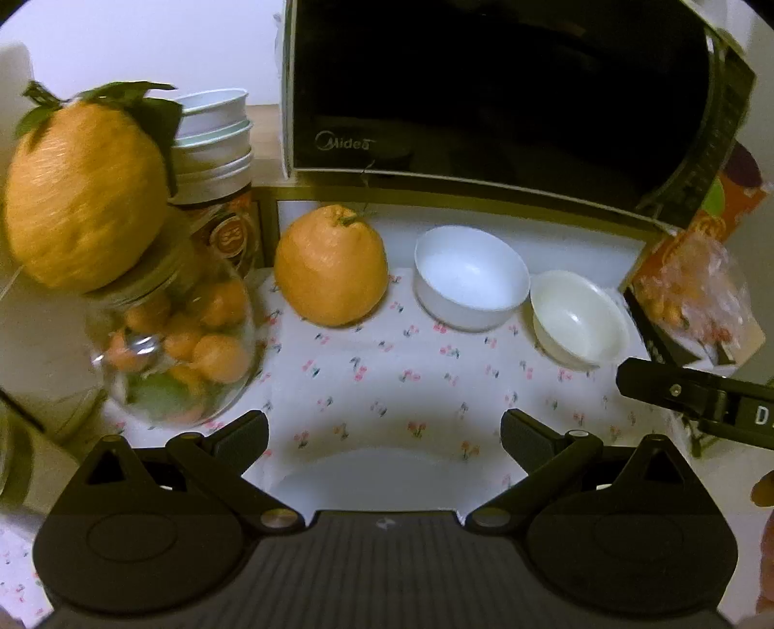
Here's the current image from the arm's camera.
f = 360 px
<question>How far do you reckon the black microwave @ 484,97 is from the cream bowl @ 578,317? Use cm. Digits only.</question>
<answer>24.4</answer>
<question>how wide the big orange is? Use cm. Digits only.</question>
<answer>9.1</answer>
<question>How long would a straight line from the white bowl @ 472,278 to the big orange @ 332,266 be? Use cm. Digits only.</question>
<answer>16.4</answer>
